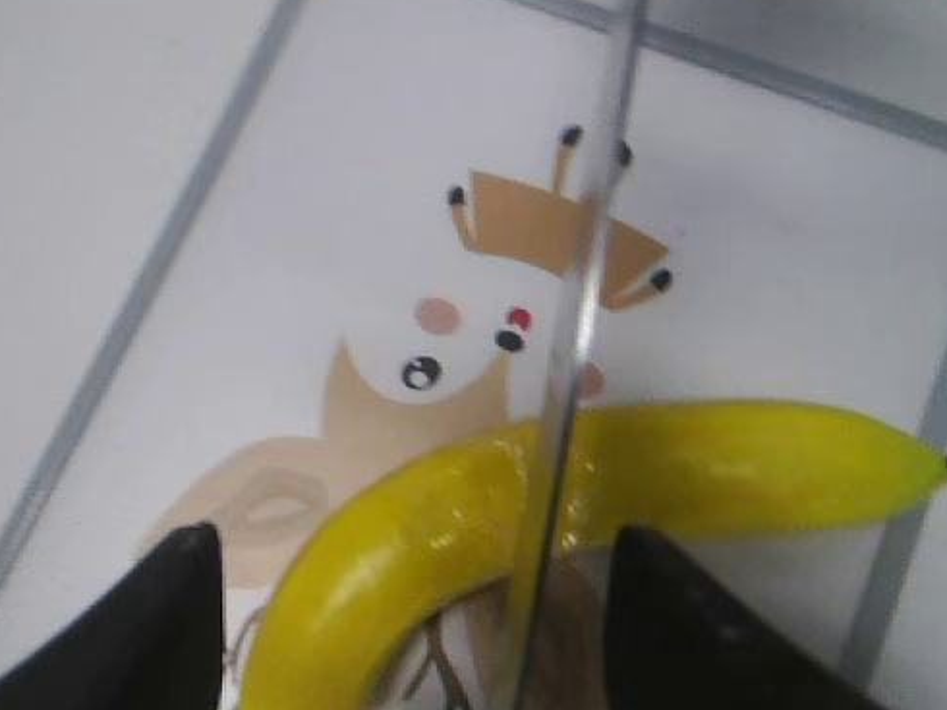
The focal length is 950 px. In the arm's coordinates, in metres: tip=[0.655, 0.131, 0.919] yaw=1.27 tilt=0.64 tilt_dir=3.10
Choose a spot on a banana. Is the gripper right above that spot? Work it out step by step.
Banana: at (422, 538)
Where the gripper would land: (501, 605)
Error right in the image ≈ -0.017 m
Error up in the image ≈ 0.016 m
Image right, in the arm's axes = (cos(yaw), sin(yaw)) = (cos(1.27), sin(1.27)) = (0.296, 0.955)
Image up, in the arm's axes = (-sin(yaw), cos(yaw)) = (-0.955, 0.296)
Move = error right × image right + error up × image up = -0.017 × (0.296, 0.955) + 0.016 × (-0.955, 0.296) = (-0.020, -0.011) m
Goal = tip + move = (0.655, 0.131) + (-0.020, -0.011) = (0.635, 0.120) m
Distance to move = √((-0.020)² + (-0.011)²) = 0.023 m
Lined up (within 0.02 m)? 0.023 ≥ 0.02, so no
